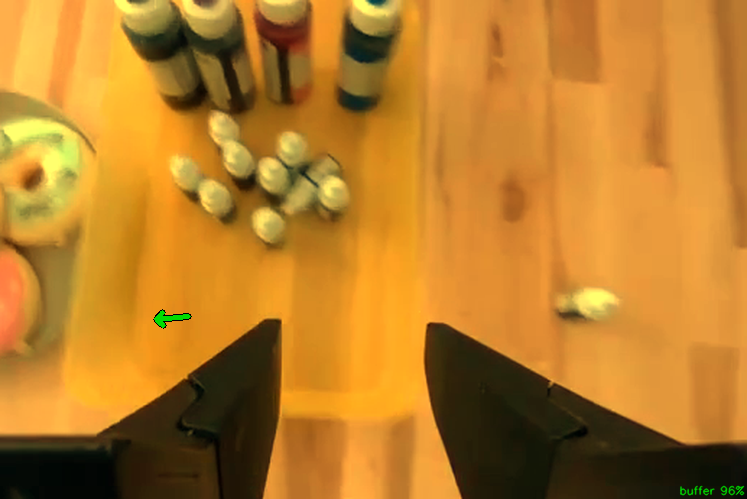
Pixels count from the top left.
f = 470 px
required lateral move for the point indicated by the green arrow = left
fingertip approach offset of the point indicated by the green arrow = 7.1 in
